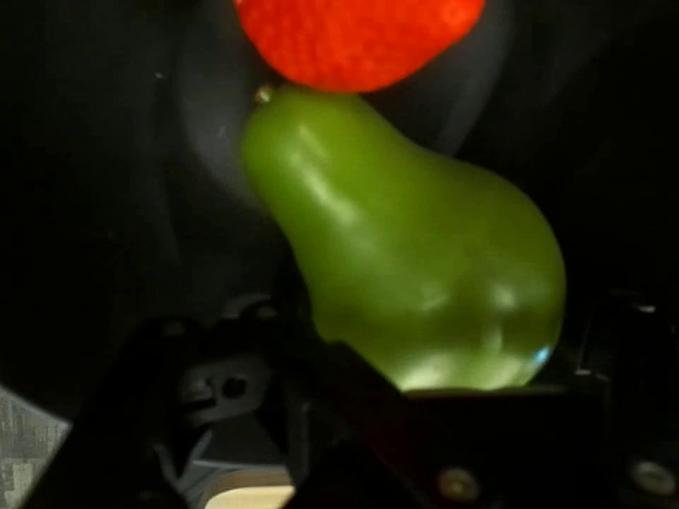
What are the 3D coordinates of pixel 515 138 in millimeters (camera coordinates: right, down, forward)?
(56, -37, 166)

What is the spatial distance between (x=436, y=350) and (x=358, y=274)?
27 millimetres

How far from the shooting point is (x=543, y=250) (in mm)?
136

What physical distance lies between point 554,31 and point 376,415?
121 mm

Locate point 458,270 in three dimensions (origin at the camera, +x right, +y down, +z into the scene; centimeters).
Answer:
(3.0, 0.4, 13.0)

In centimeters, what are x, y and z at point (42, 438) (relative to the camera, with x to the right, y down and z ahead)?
(-109.0, 67.7, 190.5)

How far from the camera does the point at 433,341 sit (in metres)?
0.130

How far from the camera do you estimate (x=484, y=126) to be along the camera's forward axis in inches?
6.52

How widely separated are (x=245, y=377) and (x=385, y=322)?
0.130 feet

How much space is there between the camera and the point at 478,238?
132 millimetres

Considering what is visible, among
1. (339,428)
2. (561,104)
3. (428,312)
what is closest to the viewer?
(339,428)

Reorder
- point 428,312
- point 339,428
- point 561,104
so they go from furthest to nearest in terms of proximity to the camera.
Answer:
1. point 561,104
2. point 428,312
3. point 339,428

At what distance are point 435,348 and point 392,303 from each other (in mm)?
16

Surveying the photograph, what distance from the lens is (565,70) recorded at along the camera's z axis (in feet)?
0.495

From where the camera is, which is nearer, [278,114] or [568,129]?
[278,114]

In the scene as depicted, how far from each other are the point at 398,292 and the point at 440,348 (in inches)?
0.69

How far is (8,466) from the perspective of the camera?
2005 mm

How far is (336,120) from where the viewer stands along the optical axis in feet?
0.432

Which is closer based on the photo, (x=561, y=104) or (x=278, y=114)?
(x=278, y=114)

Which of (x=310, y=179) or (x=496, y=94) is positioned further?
(x=496, y=94)

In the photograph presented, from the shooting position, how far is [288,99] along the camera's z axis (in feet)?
0.434

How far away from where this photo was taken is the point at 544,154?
16.5 centimetres

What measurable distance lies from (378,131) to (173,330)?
71 mm
